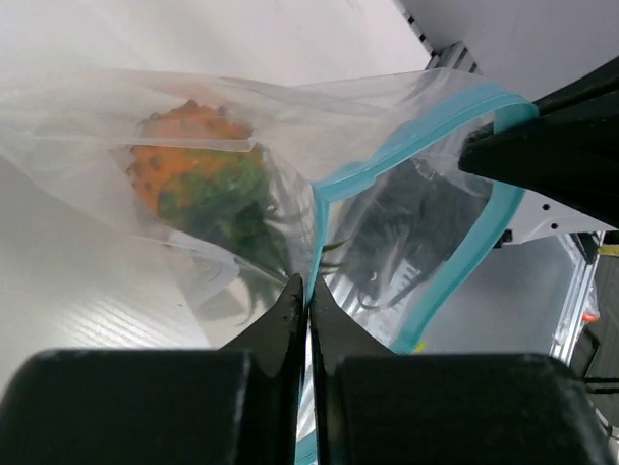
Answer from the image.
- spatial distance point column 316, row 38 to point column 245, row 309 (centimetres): 30.1
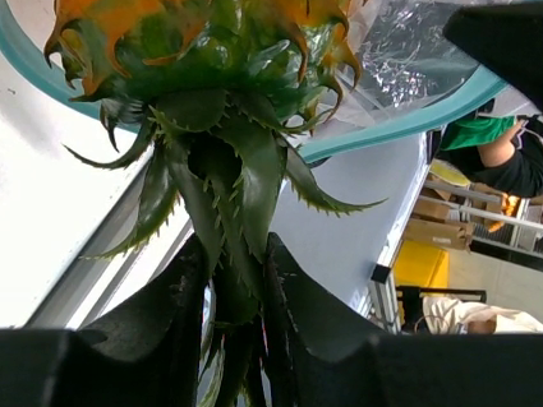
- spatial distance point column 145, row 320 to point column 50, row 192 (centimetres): 17.4
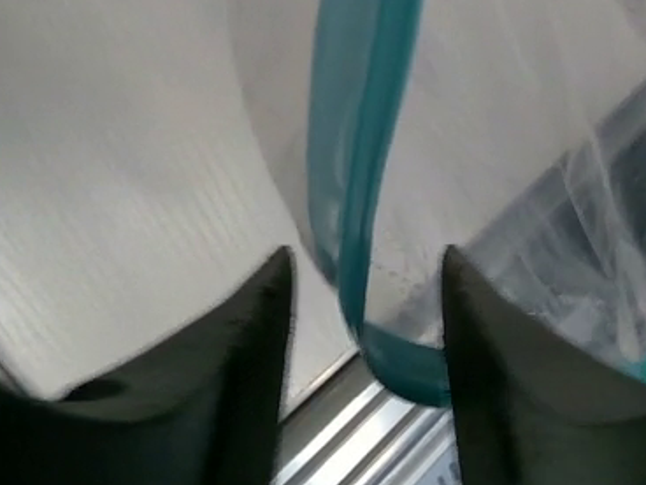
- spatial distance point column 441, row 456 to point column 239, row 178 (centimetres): 24.2
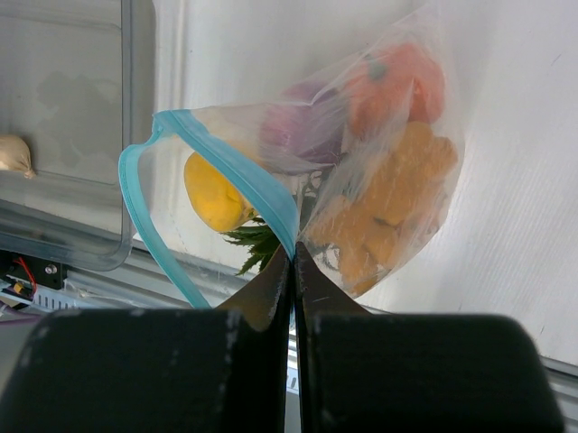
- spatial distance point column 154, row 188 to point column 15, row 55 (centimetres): 23.0
